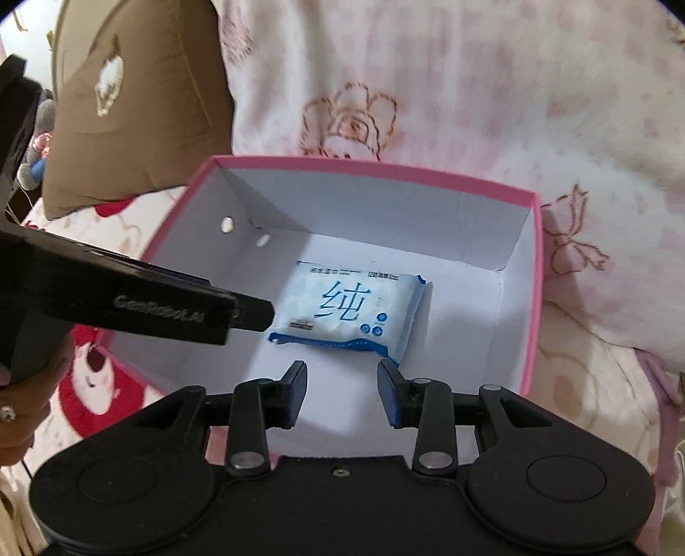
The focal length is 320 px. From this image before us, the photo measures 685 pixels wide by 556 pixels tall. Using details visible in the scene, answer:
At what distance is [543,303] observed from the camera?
26.0 cm

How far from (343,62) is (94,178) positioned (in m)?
0.494

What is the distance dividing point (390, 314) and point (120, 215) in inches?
19.28

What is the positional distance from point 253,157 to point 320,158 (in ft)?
0.230

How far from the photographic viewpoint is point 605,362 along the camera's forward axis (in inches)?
8.52

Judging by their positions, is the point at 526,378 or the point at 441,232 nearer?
the point at 526,378

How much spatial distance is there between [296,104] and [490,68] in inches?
7.64

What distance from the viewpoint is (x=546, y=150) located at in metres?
0.199

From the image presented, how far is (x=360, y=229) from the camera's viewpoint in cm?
31.3

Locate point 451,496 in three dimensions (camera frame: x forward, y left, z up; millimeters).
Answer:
(47, -20, -36)

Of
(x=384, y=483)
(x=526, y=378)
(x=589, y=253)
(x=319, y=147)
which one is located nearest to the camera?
(x=384, y=483)

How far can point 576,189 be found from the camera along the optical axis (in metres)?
0.194

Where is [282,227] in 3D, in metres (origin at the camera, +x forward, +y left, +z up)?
(0.352, 0.067, 0.078)

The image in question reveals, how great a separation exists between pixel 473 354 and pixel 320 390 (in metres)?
0.134

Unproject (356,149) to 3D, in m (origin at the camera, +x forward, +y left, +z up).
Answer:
(0.291, -0.014, 0.145)

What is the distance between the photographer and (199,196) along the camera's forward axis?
0.892 ft

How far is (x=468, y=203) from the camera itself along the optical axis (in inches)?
9.02

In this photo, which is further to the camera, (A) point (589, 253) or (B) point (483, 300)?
(B) point (483, 300)

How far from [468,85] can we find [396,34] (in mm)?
75

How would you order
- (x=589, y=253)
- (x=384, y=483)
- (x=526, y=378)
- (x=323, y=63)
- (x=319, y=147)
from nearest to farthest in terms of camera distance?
(x=384, y=483) < (x=526, y=378) < (x=589, y=253) < (x=323, y=63) < (x=319, y=147)

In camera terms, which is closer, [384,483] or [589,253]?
[384,483]

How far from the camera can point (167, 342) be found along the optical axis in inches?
10.37

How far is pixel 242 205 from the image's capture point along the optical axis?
0.337m
